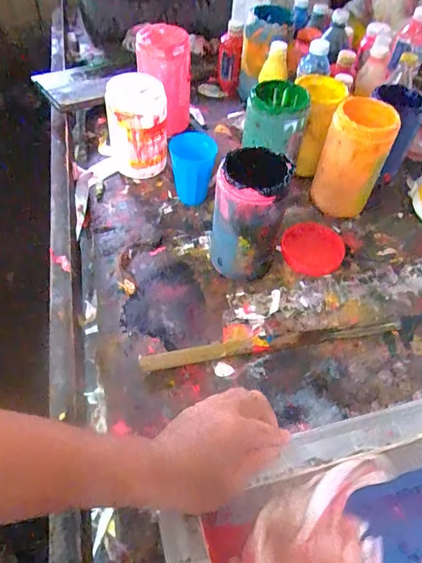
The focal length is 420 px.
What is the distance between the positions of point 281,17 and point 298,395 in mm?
731

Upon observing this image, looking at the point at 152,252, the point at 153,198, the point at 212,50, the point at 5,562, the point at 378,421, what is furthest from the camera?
the point at 212,50

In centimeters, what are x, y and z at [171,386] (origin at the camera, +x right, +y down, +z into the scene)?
(-4.8, 12.6, 51.4)

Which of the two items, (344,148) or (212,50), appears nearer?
(344,148)

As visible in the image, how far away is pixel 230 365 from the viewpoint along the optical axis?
53.1 centimetres

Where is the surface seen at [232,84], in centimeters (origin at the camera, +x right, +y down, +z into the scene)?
(5.1, -46.5, 99.4)

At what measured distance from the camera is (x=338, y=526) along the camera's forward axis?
0.407 meters

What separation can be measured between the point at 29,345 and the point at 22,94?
1130mm

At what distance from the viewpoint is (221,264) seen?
61.0cm

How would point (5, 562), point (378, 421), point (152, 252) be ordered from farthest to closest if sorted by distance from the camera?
point (152, 252) > point (378, 421) > point (5, 562)

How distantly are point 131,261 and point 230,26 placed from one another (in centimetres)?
63.6

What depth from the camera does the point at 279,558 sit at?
38.3 centimetres

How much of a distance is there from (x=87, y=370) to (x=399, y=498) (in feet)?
1.412

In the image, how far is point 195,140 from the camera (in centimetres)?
67.3

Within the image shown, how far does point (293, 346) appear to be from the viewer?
55.3 centimetres

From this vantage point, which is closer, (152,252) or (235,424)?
(235,424)

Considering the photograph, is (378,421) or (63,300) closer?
(378,421)

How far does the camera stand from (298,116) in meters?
0.617

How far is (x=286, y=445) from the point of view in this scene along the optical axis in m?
0.453

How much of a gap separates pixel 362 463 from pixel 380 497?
3.5 centimetres

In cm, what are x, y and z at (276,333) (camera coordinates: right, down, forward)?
(8.6, 6.8, 56.1)

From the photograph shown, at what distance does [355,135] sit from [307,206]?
0.164 metres

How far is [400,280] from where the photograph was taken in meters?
0.638
